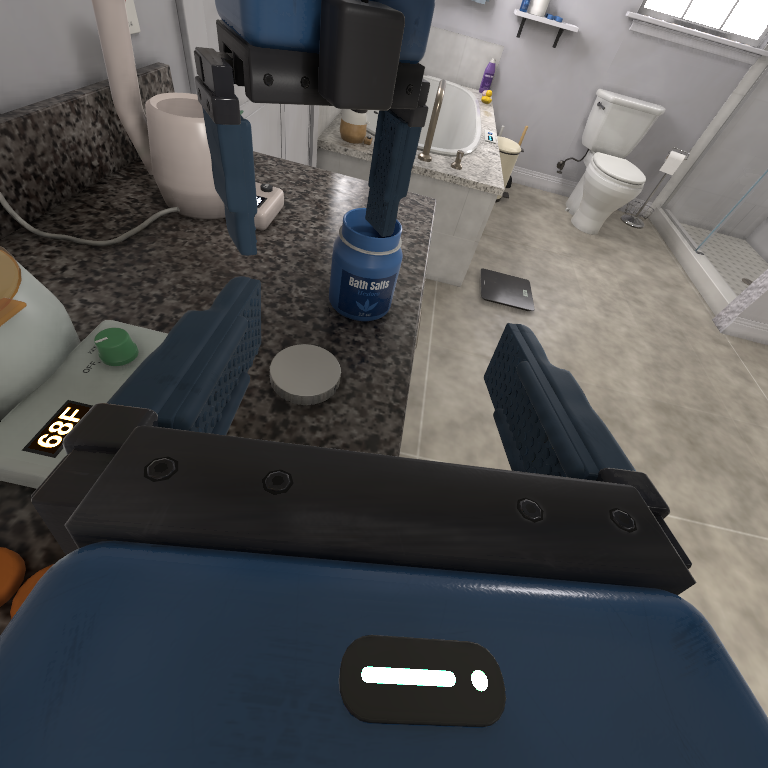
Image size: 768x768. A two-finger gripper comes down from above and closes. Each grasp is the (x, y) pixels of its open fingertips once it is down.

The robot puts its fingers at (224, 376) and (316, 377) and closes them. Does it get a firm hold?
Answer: No

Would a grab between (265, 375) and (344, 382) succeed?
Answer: Yes

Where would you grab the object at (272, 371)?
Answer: [[260, 374], [349, 378]]

